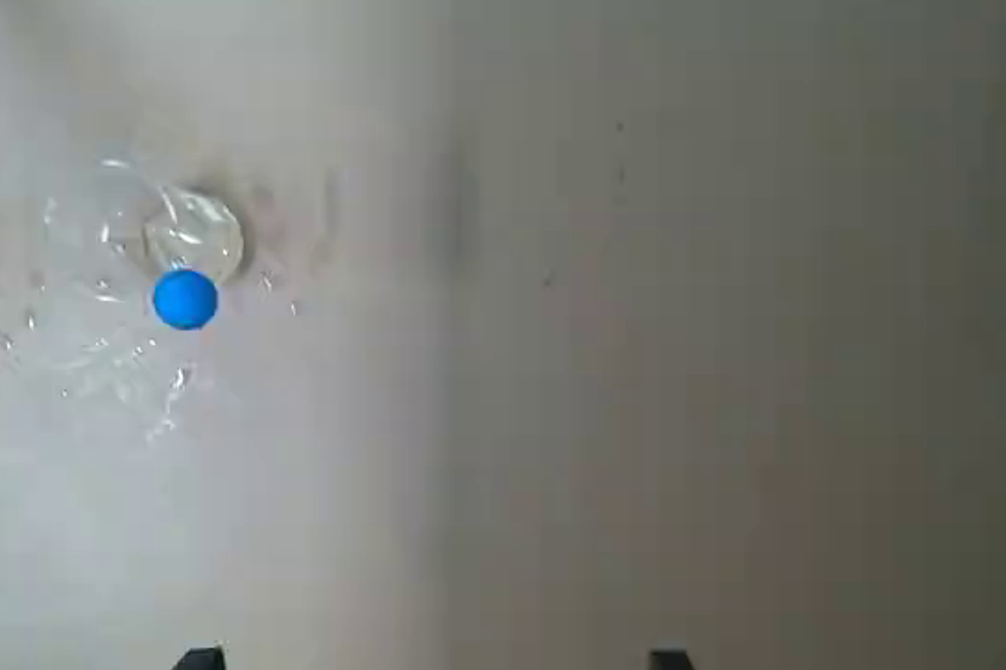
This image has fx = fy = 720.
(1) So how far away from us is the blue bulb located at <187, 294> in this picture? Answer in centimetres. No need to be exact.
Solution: 39
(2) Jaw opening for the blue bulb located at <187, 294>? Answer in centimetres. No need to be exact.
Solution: 3
